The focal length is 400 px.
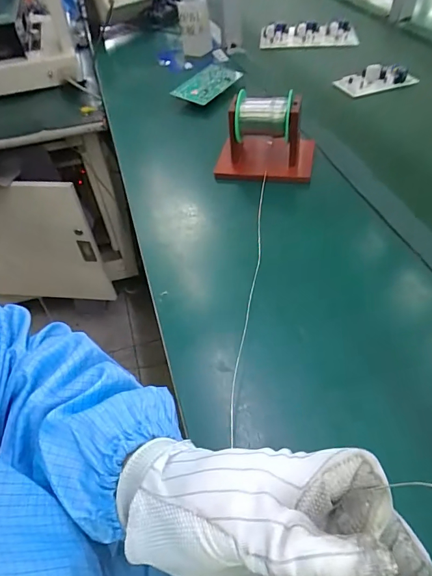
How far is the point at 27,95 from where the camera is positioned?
101.4cm

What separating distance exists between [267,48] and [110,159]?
1.705 ft

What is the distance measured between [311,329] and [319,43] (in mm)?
717

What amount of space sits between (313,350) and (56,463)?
50.6cm

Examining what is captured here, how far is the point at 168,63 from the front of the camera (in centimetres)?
99.0

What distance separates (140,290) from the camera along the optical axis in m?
1.46

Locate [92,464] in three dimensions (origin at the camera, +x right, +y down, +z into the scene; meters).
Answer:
(-0.073, 0.104, 0.235)

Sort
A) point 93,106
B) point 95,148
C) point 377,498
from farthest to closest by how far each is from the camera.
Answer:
1. point 95,148
2. point 93,106
3. point 377,498

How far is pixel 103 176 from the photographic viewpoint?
1095 millimetres

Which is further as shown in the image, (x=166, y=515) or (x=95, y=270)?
(x=95, y=270)

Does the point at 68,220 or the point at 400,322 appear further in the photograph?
the point at 68,220

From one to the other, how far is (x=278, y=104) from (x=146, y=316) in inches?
43.15

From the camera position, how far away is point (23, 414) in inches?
10.28

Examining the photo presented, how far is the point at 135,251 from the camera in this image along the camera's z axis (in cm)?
130.2

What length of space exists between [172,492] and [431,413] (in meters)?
0.50

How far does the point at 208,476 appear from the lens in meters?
0.19

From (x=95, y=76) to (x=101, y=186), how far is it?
0.28 m

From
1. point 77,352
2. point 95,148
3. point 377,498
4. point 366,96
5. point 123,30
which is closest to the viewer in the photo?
point 377,498

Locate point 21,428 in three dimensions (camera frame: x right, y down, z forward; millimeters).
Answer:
(-128, 93, 262)

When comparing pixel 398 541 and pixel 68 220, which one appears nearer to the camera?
pixel 398 541

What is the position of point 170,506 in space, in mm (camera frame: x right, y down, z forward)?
(-21, 103, 188)

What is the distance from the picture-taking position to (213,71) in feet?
2.62

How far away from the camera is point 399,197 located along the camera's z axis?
0.65 metres
